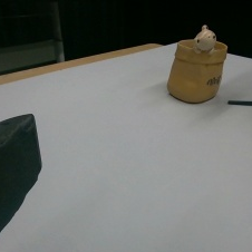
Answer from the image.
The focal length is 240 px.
Edge to edge, the cup at (x=196, y=78) spans three inches.
Based on the photo, the length of the cup at (x=196, y=78) is estimated at four inches.
